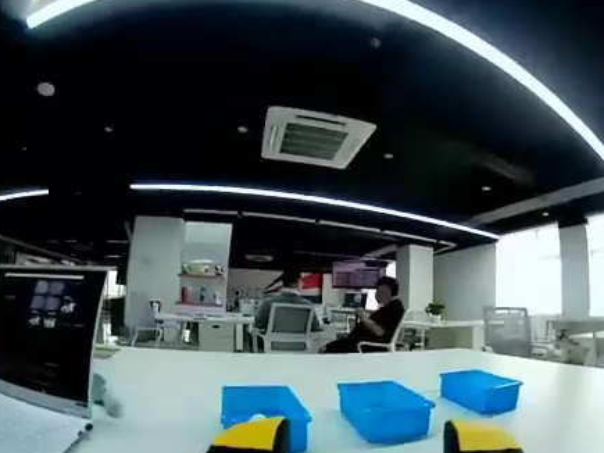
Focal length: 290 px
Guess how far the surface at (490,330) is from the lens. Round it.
around 190 centimeters
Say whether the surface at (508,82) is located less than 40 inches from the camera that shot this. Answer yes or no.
no
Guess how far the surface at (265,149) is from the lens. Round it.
around 295 centimeters
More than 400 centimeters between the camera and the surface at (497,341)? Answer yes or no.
no
